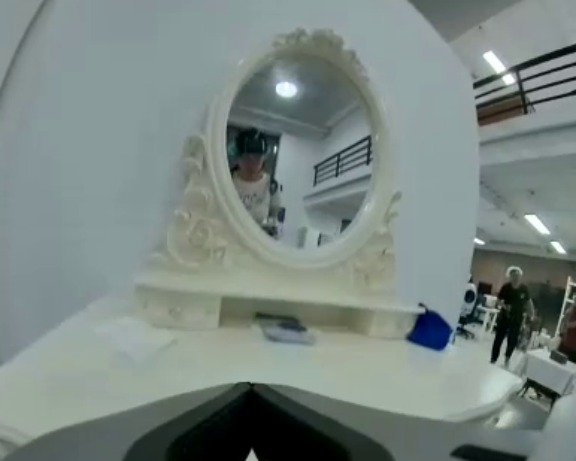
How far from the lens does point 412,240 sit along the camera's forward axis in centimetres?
75.2

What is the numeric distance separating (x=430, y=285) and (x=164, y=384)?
908mm

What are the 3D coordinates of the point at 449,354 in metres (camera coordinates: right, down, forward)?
(0.441, 0.301, 0.486)

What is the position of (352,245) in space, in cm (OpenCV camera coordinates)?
(18.7, 4.0, 64.9)

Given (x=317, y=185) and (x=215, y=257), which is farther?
(x=317, y=185)

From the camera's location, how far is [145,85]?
49.5 cm

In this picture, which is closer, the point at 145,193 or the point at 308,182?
the point at 145,193

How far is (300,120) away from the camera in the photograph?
2.094ft

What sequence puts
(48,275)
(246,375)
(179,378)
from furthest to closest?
(48,275)
(246,375)
(179,378)

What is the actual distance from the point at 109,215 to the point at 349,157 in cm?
68.7

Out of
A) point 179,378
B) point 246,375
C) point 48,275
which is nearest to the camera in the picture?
point 179,378

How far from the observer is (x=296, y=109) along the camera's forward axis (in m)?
0.633

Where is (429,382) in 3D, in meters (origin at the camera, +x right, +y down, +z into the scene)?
(0.274, 0.265, 0.333)

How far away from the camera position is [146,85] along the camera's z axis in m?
0.496

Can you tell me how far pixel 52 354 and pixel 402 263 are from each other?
0.903 meters

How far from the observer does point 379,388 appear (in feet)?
0.994

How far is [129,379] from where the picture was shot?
0.651 feet

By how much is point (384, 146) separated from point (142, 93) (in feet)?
2.337

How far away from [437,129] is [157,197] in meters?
1.030

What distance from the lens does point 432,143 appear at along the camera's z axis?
0.814 meters

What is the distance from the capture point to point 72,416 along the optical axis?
111 millimetres

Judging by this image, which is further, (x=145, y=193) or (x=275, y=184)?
(x=275, y=184)

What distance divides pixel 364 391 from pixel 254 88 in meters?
0.730
